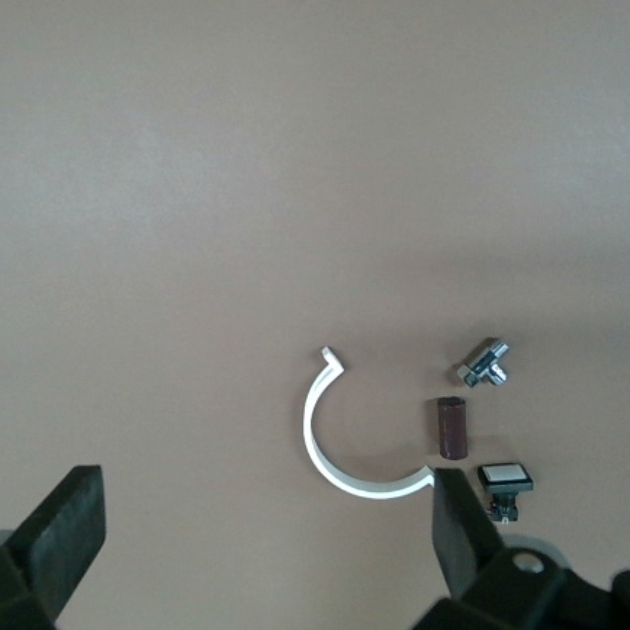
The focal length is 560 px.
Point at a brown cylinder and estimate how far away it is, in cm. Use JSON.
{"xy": [452, 408], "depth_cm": 58.6}
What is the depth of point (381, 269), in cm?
59.3
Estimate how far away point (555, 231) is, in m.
0.58
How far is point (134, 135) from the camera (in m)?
0.58
